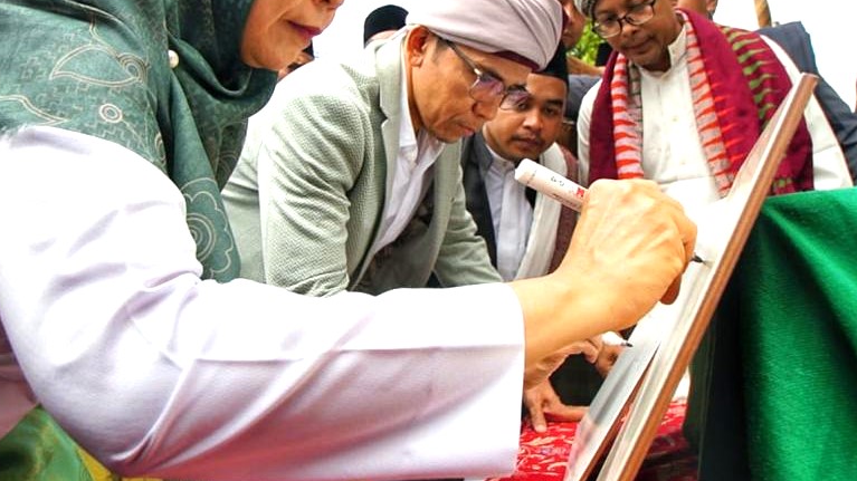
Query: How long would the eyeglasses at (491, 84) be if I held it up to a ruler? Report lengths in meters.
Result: Approximately 0.169 m.
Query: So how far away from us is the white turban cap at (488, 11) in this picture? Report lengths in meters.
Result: Roughly 1.880 m.
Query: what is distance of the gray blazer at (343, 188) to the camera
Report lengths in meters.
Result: 1.749 m or so.
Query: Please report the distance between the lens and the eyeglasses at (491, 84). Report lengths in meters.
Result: It's roughly 1.871 m from the lens.
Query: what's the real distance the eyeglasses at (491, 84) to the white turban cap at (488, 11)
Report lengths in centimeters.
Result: I'd say 11.5 cm.
